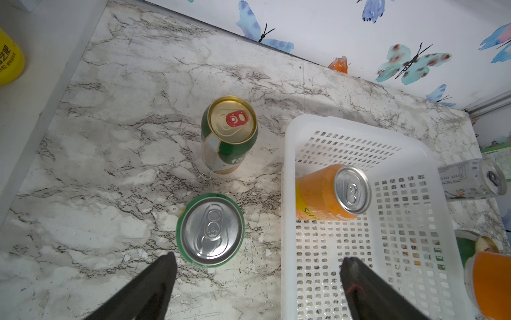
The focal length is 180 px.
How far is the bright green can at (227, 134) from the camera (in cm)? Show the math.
Actual size ~ 6.1 cm
Endpoints: (201, 134), (257, 134)
Size in pixels = 257 - 201 = 56 px
Distance from the camera = focal length * actual size / size in pixels = 180 * 6.1 / 56 = 19.6 cm
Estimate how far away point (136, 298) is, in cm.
7.1
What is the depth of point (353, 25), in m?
0.356
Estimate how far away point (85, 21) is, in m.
0.273
